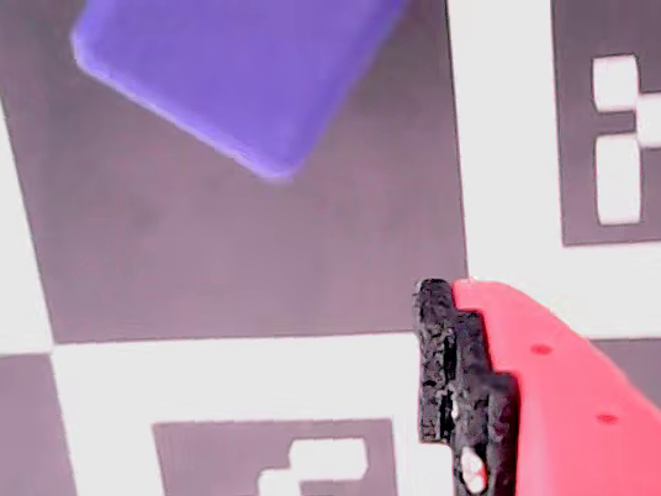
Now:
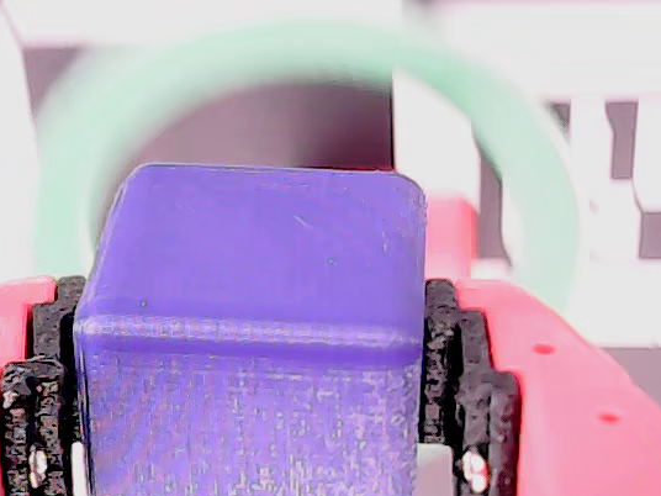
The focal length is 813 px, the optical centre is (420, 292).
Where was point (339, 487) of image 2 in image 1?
out of view
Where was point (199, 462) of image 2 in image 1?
out of view
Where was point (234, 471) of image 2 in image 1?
out of view
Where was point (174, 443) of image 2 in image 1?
out of view
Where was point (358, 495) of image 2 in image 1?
out of view
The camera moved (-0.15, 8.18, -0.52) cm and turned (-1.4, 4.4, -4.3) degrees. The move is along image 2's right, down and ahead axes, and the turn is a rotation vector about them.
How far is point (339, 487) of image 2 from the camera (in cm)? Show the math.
In image 1: out of view, so can't triangulate
Depth ~ 10.2 cm
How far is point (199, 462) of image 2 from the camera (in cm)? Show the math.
In image 1: out of view, so can't triangulate
Depth ~ 10.0 cm
